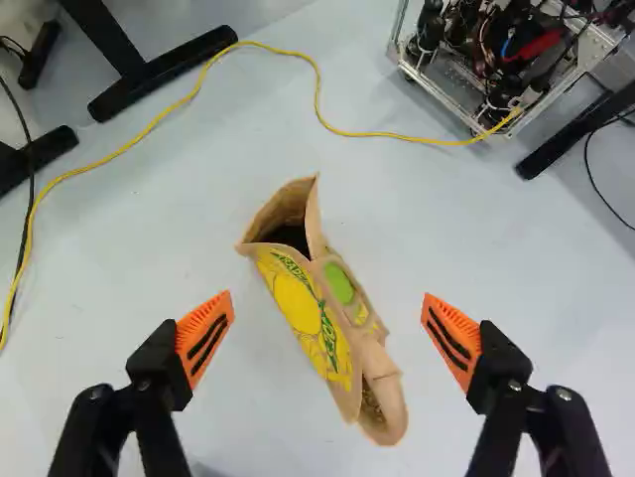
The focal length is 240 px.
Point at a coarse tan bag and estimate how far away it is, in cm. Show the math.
Location: (338, 328)
Opposite edges: (270, 199), (382, 444)
Span in the image = √((382 − 270)² + (444 − 199)²) = 269 px
Physical span ≈ 44.3 cm
Distance = focal length × physical span ÷ span in the image = 240 × 44.3 ÷ 269 = 39.5 cm
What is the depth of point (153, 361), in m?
0.107
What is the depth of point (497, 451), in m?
0.080
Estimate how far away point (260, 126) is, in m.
0.828
